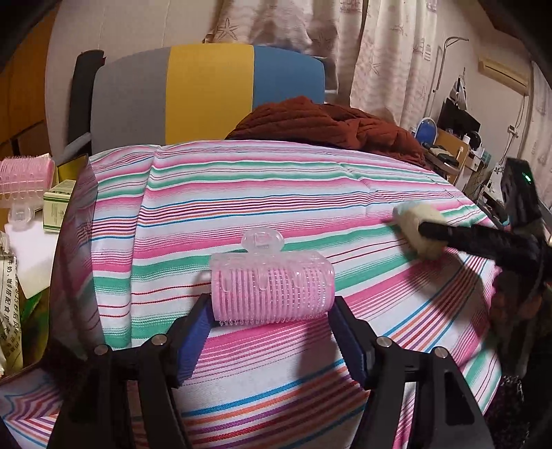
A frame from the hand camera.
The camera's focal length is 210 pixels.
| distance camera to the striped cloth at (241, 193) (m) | 0.227 |
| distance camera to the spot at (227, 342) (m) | 0.105 |
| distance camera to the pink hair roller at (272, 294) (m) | 0.102 |
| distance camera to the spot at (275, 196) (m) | 0.234 |
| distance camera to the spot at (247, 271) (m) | 0.106 |
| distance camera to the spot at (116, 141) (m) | 0.649 |
